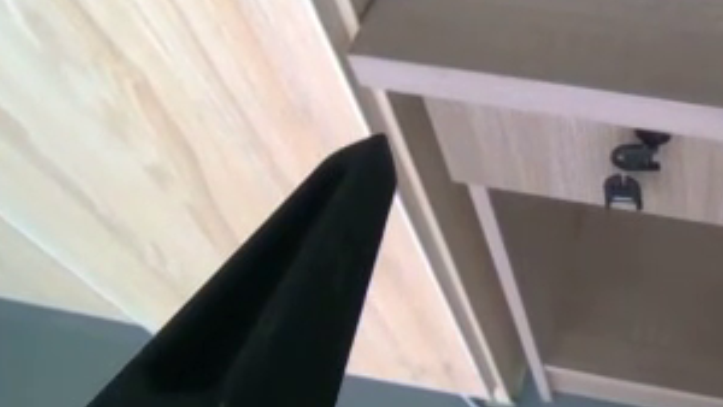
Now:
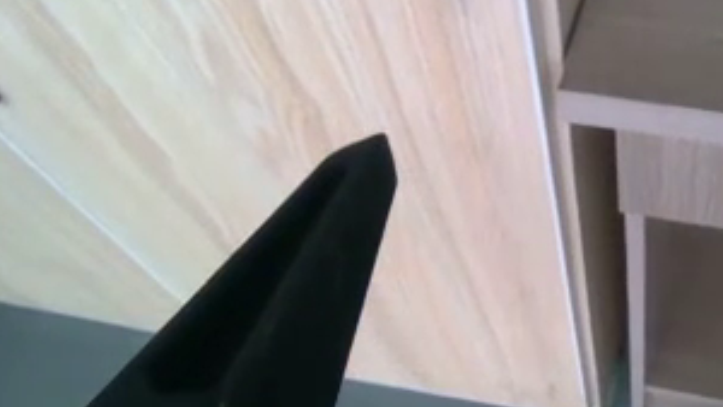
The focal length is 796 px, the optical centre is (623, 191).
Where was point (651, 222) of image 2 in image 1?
[495, 194]
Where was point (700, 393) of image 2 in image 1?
[598, 373]
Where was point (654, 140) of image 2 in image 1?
[460, 107]
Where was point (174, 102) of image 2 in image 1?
[13, 70]
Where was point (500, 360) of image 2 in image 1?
[390, 336]
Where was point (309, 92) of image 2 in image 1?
[131, 59]
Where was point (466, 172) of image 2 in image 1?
[296, 139]
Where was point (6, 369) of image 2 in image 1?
out of view
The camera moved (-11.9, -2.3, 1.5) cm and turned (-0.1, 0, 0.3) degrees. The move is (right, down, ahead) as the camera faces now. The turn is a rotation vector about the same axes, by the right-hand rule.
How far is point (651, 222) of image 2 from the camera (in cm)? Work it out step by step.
In image 1: (495, 194)
Lens distortion: small
With the camera's turn undone = (495, 194) rotated by (0.1, 0, -0.3) degrees = (495, 193)
Disparity in x = 495 - 651 = -156 px
Pixels from centre = 495 - 623 = -128 px
Depth = (focal length × move right - pixels from centre × move ahead) / disparity = (796 × (-11.9) - (-128) × 1.5) / (-156) = (-9472.4 - (-192)) / (-156) = -9280.4 / (-156) = 59.5 cm
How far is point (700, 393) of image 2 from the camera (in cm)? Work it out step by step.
In image 1: (598, 373)
Lens distortion: small
With the camera's turn undone = (598, 373) rotated by (0.1, 0, -0.3) degrees = (599, 372)
Disparity in x = 599 - 700 = -101 px
Pixels from centre = 599 - 623 = -24 px
Depth = (focal length × move right - pixels from centre × move ahead) / disparity = (796 × (-11.9) - (-24) × 1.5) / (-101) = (-9472.4 - (-36)) / (-101) = -9436.4 / (-101) = 93.4 cm
